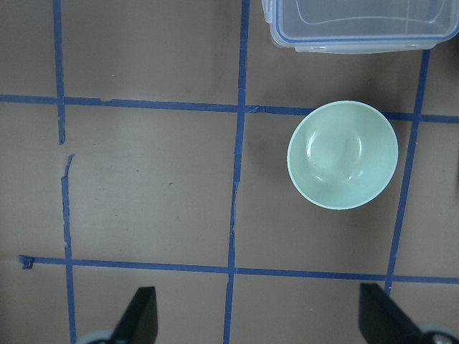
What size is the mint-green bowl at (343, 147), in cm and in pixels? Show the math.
Real size ≈ 13.3 cm
Opposite edges: (287, 155), (397, 155)
Size in the image = 397 - 287 = 110 px
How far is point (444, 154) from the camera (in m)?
0.462
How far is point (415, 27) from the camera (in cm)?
35.7
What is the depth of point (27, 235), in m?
0.496
